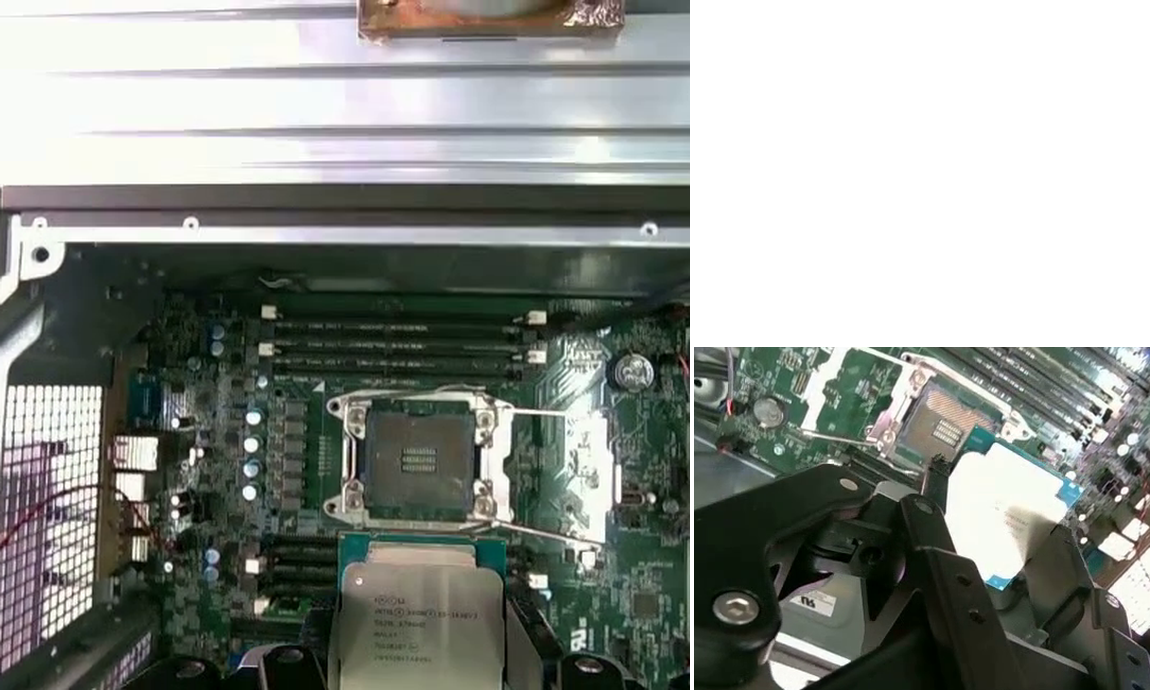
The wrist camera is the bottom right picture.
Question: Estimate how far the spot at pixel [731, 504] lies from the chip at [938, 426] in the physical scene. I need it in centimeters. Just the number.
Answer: 22.1

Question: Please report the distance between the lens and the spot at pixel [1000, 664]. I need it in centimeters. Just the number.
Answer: 7.0

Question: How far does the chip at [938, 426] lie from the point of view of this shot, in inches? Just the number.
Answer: 11.6

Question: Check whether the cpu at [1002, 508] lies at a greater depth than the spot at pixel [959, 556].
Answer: yes

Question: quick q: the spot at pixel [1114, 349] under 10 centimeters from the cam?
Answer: no

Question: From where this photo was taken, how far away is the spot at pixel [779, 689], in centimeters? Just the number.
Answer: 6.7

